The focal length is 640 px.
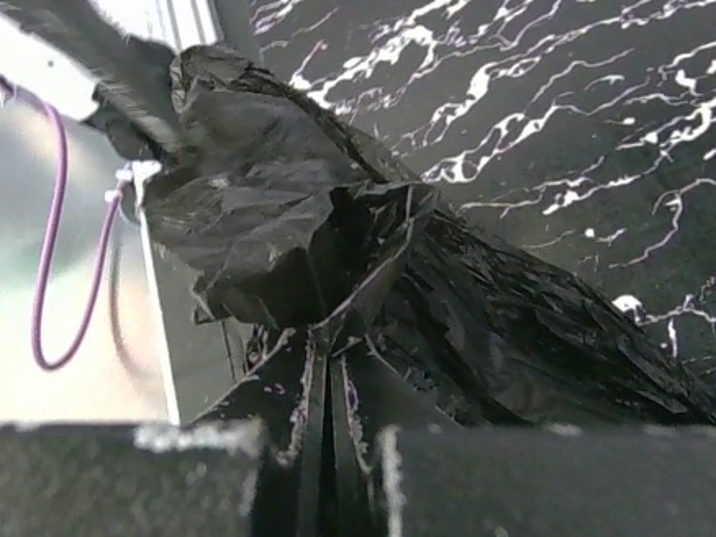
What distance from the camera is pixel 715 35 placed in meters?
0.463

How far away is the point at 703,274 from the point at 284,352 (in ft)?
1.292

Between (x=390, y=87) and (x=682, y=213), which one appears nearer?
(x=682, y=213)

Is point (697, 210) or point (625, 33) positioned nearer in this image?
point (697, 210)

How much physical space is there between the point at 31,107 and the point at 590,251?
0.670 m

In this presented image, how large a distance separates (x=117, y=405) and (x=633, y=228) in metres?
0.451

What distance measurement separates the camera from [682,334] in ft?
1.368

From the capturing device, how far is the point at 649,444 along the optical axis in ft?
0.115

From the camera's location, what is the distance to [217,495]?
0.135 ft

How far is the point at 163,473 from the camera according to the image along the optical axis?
0.119 feet

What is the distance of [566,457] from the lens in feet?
0.114

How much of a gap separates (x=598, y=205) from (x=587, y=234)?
0.023 metres

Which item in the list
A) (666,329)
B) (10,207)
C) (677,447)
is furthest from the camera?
(10,207)

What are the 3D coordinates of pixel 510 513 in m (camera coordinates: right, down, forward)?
(0.008, 0.013, 0.035)

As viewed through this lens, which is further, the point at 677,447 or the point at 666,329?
the point at 666,329

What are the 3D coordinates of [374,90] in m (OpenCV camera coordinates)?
(0.014, -0.159, 0.567)

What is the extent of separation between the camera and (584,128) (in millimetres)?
482

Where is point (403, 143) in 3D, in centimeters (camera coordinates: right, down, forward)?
(3.8, -10.6, 53.9)

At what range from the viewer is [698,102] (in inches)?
17.86

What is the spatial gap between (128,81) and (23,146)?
0.663m

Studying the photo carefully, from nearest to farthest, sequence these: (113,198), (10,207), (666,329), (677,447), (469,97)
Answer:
(677,447) < (666,329) < (469,97) < (113,198) < (10,207)

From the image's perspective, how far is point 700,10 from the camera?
1.550 ft

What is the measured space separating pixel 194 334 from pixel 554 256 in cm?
30.7
